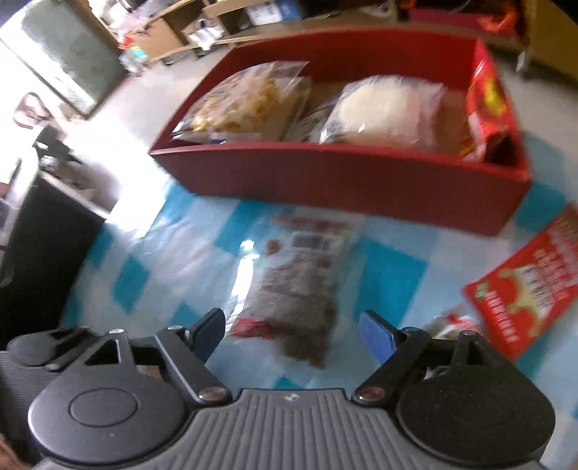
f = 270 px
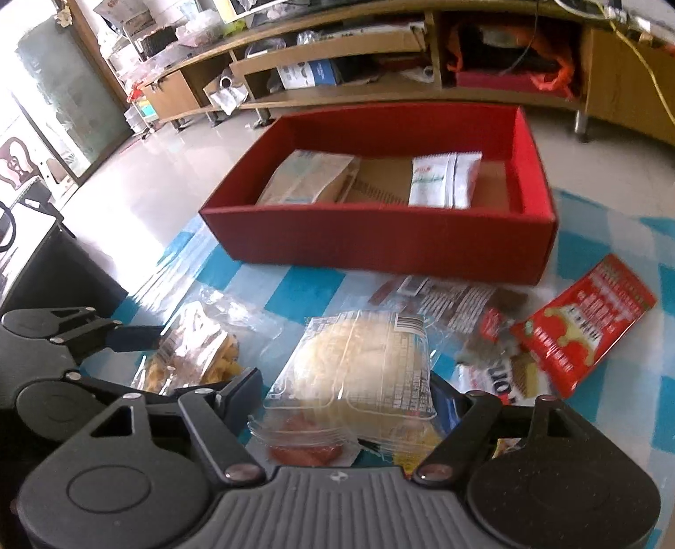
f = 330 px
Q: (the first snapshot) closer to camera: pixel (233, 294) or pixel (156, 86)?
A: It looks like pixel (233, 294) is nearer.
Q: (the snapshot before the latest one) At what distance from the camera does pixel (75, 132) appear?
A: Around 1.88 m.
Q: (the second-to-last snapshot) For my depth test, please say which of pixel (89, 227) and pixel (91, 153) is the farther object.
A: My answer is pixel (91, 153).
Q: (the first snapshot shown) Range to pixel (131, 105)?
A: That's 1.32 m.
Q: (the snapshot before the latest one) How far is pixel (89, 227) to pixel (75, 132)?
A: I get 2.71 m.
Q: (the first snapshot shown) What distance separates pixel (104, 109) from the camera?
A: About 1.65 m from the camera.
